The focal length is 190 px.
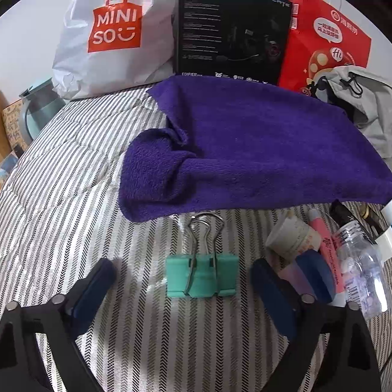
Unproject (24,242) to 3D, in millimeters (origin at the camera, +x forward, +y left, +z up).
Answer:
(107, 150, -38)

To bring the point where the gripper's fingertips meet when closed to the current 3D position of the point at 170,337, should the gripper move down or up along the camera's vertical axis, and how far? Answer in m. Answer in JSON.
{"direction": "down", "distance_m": 0.038}

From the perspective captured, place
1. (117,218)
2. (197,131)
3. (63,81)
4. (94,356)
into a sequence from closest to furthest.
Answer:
(94,356) → (117,218) → (197,131) → (63,81)

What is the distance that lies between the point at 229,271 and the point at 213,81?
25.9 cm

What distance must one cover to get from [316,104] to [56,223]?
42.0cm

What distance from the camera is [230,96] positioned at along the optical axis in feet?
0.824

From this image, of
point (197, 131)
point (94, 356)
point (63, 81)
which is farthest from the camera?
point (63, 81)

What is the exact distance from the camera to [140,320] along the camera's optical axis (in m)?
0.088

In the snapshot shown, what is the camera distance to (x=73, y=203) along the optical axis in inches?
5.38

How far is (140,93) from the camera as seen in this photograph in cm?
28.1

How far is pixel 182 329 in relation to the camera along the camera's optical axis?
8.7cm

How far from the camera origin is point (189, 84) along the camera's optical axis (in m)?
0.238

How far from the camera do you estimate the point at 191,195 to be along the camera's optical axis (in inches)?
5.00

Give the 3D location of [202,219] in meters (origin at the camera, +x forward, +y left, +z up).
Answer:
(0.135, -0.004, -0.017)

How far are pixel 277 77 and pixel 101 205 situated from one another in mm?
395

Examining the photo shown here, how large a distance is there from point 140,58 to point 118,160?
0.207 meters

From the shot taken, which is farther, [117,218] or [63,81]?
[63,81]

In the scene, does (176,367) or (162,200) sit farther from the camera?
(162,200)

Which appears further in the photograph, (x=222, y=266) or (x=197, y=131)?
(x=197, y=131)

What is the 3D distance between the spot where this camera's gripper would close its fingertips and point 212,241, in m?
0.025

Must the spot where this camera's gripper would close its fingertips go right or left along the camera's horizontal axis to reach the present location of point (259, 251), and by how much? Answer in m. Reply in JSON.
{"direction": "right", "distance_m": 0.055}

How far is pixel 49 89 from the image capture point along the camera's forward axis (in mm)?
251

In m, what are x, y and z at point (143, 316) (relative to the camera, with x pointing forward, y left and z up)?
(0.090, 0.030, -0.072)

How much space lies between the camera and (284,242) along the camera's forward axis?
0.338 feet

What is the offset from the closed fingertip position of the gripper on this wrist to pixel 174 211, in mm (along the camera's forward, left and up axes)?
(6, 6, 32)

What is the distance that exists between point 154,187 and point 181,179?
0.69 inches

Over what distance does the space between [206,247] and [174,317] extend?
51 mm
